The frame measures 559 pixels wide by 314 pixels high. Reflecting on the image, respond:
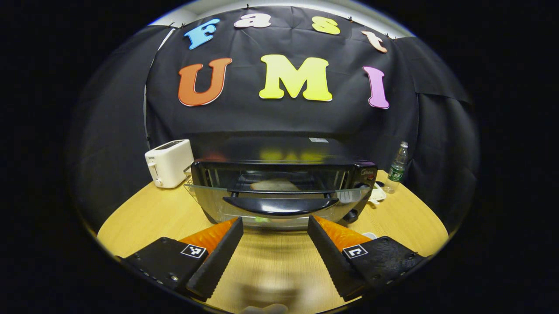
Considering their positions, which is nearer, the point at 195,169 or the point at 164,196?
the point at 195,169

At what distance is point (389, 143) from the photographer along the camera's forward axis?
59.0 centimetres

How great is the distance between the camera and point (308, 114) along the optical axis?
1.795 feet

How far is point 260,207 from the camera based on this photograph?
14.2 cm

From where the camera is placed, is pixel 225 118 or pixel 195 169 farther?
pixel 225 118

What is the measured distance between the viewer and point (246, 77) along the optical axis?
49.2 centimetres

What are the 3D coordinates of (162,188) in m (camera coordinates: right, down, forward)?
(-0.431, 0.118, 0.378)

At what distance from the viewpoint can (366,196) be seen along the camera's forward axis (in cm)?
21.2

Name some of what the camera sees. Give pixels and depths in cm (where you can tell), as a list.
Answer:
- door handle (280, 205): 14.5 cm
- sandwich (274, 185)

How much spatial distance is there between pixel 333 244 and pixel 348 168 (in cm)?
14.9

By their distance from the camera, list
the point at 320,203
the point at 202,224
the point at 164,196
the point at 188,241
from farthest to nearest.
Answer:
the point at 164,196 > the point at 202,224 > the point at 320,203 > the point at 188,241

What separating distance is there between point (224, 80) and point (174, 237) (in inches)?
26.34

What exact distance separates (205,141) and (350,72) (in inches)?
31.32

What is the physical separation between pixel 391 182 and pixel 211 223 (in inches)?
22.29

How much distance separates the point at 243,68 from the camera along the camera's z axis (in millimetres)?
474

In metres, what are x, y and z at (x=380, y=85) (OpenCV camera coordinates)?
(0.548, -0.454, 0.476)

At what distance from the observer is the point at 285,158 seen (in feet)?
0.71

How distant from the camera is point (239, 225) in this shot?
13.1 cm
